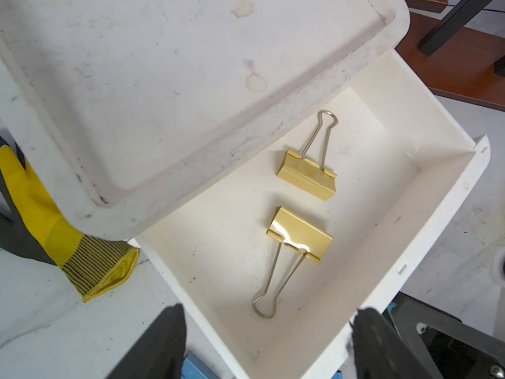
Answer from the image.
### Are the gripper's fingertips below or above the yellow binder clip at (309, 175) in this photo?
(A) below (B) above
(A) below

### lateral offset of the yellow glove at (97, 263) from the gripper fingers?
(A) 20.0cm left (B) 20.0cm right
(A) 20.0cm left

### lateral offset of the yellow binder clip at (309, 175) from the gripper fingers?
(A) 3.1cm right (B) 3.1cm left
(A) 3.1cm right

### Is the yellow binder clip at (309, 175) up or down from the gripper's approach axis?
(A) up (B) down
(B) down

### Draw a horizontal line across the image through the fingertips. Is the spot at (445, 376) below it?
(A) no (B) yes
(B) yes

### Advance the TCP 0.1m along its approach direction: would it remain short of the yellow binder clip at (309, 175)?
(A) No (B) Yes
(B) Yes

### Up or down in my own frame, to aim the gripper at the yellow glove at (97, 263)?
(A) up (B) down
(B) down

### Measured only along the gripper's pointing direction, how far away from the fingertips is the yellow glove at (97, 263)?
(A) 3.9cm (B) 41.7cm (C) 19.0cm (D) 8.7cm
(C) 19.0cm

